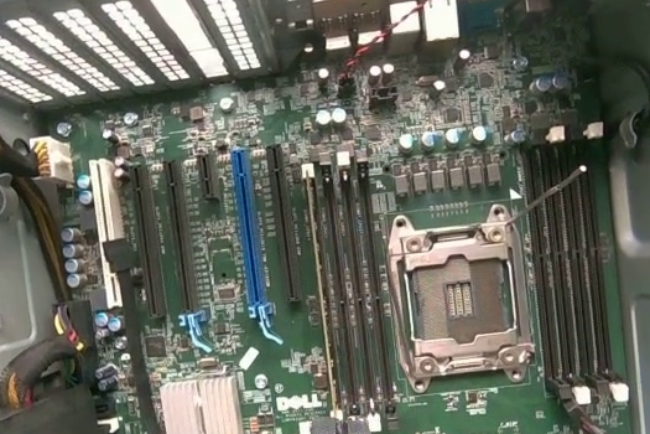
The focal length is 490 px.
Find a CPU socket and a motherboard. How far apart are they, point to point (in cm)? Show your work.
CPU socket: pixel (457, 277), depth ≈ 27.8 cm
Motherboard: pixel (349, 258), depth ≈ 28.2 cm
Gap across the image ≈ 6.2 cm
Depth gap = 28.2 - 27.8 = 0.4 cm
Straight-line distance = √(gap across the image² + depth gap²) = √(6.2² + 0.4²) = 6.2 cm
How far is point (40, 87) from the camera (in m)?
0.262
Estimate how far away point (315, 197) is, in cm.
28.1
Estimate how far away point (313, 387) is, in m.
0.289
